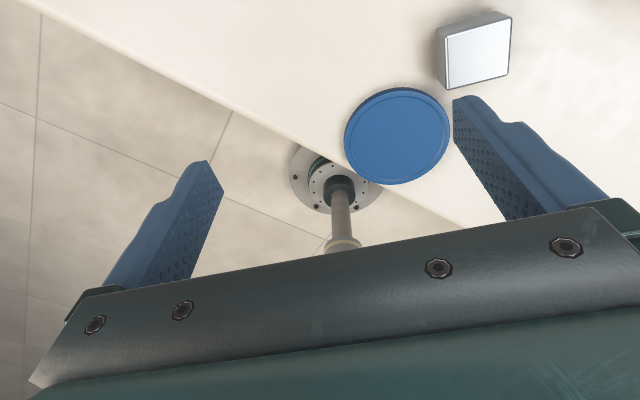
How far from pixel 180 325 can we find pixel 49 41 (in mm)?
1357

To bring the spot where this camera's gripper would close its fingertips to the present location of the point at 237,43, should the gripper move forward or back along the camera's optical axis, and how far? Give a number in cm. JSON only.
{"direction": "forward", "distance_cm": 13.0}

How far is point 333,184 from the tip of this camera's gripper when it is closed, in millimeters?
993

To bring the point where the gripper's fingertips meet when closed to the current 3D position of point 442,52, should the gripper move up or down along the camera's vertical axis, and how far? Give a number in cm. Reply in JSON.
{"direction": "up", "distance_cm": 9.4}

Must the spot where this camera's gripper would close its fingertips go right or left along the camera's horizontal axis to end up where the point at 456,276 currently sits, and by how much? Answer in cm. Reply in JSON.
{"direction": "right", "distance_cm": 2.0}

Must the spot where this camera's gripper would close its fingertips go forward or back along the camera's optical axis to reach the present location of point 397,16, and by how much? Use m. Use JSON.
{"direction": "forward", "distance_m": 0.117}

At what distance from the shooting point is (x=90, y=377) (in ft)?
0.204

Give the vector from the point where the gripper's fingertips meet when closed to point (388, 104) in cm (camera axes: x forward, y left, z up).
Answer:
(15.4, -6.0, 6.6)

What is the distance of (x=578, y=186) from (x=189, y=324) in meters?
0.094

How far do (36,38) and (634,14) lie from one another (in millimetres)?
1399

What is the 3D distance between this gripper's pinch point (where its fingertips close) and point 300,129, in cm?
18.6

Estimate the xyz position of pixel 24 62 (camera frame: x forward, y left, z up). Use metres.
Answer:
(1.060, 0.951, 0.442)

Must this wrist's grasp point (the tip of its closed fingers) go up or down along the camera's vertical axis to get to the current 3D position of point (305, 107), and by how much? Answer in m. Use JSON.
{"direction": "up", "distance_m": 0.066}

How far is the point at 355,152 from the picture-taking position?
0.336 meters

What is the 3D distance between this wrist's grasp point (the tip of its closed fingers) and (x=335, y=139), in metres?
0.189

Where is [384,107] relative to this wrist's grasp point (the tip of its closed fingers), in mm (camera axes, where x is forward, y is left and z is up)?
(156, -57, 63)

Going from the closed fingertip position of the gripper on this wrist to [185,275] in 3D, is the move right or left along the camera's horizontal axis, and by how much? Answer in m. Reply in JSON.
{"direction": "left", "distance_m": 0.052}

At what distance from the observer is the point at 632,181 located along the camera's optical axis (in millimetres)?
365

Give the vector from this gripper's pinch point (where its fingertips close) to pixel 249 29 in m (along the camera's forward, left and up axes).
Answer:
(0.123, 0.062, 0.119)

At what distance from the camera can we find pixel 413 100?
0.993 feet
